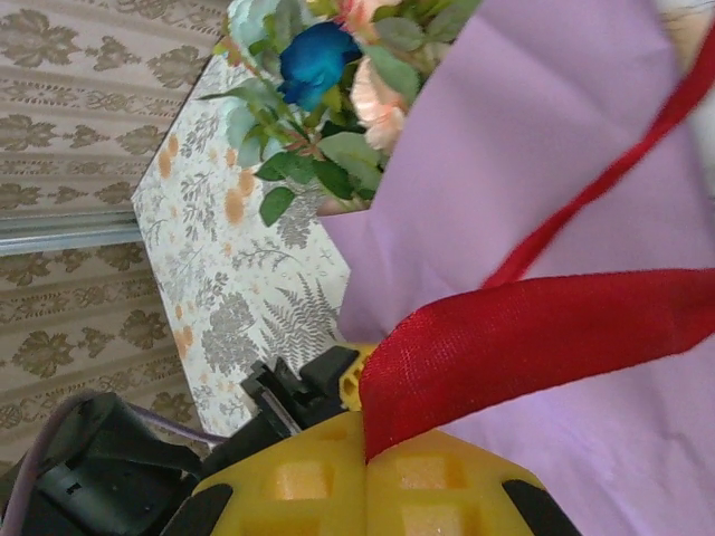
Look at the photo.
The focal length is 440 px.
the point at [108, 501] or the point at [273, 120] in front: the point at [108, 501]
camera range to the point at [36, 72]: 417 millimeters
sensor-to-point at [144, 248] distance: 765 millimeters
